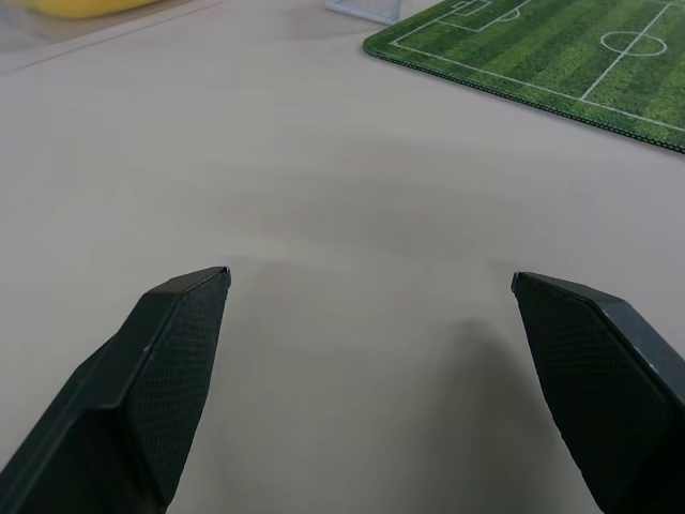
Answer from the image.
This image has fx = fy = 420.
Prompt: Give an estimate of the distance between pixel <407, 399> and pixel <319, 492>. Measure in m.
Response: Measured in 3D, the distance from pixel <407, 399> to pixel <319, 492> is 0.027 meters.

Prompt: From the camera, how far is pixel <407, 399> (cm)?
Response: From where the picture was taken, pixel <407, 399> is about 9.5 centimeters away.

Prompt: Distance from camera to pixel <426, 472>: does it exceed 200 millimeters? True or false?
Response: False

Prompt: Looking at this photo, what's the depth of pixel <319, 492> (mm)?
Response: From where the picture was taken, pixel <319, 492> is about 83 millimeters away.

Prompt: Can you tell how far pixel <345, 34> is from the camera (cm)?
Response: Pixel <345, 34> sits 24.6 centimeters from the camera.

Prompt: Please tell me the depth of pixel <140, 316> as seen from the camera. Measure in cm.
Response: The z-distance from the camera to pixel <140, 316> is 6.8 centimeters.

